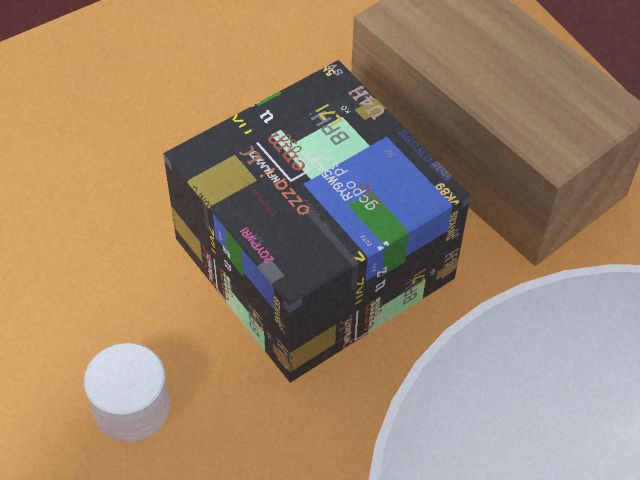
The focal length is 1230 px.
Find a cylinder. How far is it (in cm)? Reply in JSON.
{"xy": [127, 392], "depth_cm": 41.2}
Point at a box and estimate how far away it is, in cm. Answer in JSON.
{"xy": [316, 216], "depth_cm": 41.4}
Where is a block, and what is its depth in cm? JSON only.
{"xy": [503, 113], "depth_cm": 44.4}
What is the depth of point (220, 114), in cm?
51.0
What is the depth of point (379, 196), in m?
0.419
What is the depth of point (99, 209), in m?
0.482
